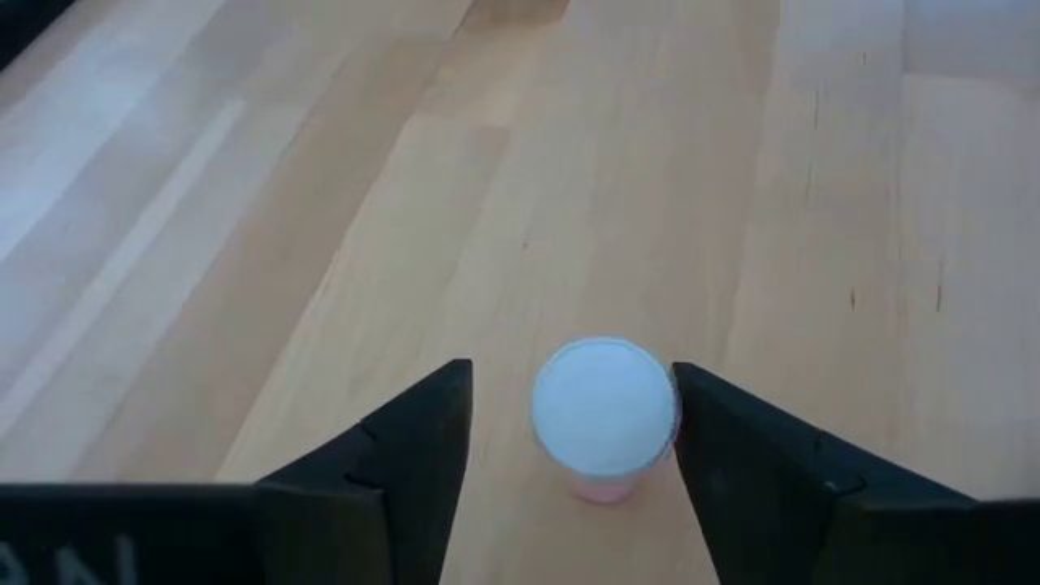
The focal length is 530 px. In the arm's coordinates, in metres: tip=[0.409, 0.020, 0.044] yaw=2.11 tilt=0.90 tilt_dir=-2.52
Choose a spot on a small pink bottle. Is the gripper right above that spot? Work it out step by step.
Small pink bottle: pixel (605, 413)
Spot straight below the gripper: (573, 389)
Gap right in the picture ≈ 0.007 m
Gap up in the picture ≈ -0.009 m
Picture right, in the arm's axes = (cos(yaw), sin(yaw)) = (cos(2.11), sin(2.11)) = (-0.513, 0.858)
Picture up, in the arm's axes = (-sin(yaw), cos(yaw)) = (-0.858, -0.513)
Move = gap right × picture right + gap up × picture up = 0.007 × (-0.513, 0.858) + (-0.009) × (-0.858, -0.513) = (0.004, 0.011) m
Goal = tip + move = (0.409, 0.020) + (0.004, 0.011) = (0.413, 0.031) m
Length of the move = √(0.004² + 0.011²) = 0.012 m
Lined up (within 0.02 m)? 0.012 < 0.02, so yes
